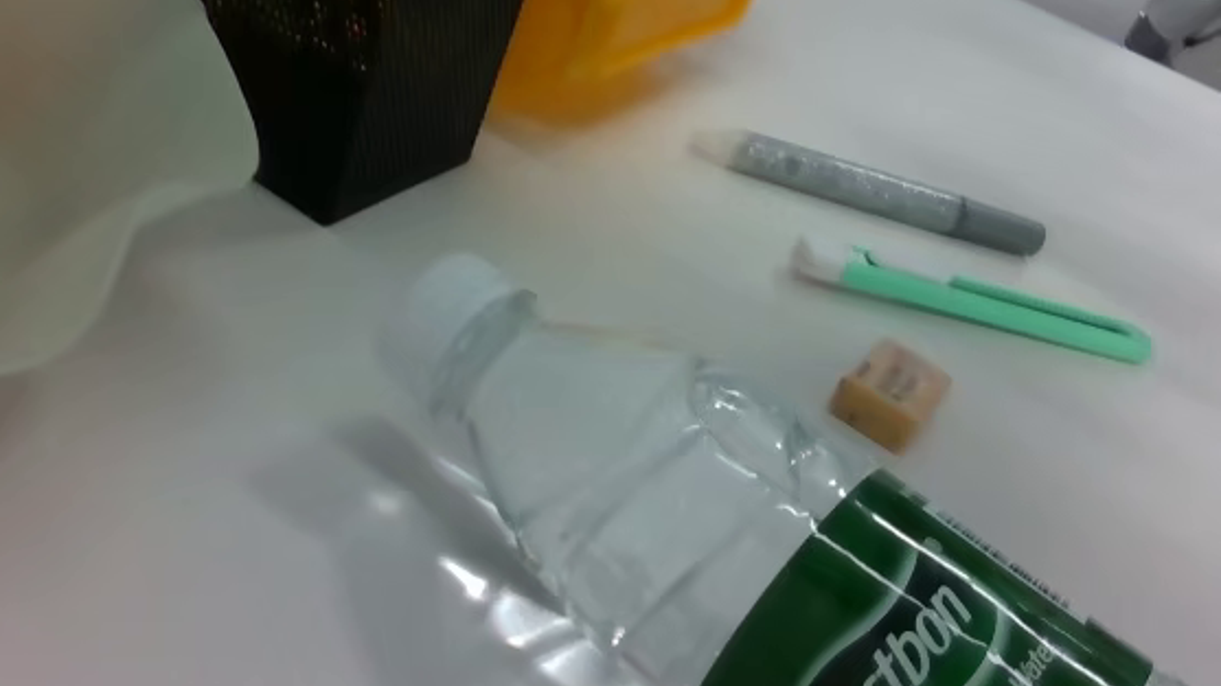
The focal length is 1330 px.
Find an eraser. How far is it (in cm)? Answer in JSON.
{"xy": [888, 389], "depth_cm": 35.5}
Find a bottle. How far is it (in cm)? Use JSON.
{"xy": [759, 566], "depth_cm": 23.0}
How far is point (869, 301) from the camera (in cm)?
42.0
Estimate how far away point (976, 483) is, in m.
0.356
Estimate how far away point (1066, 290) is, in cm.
47.1
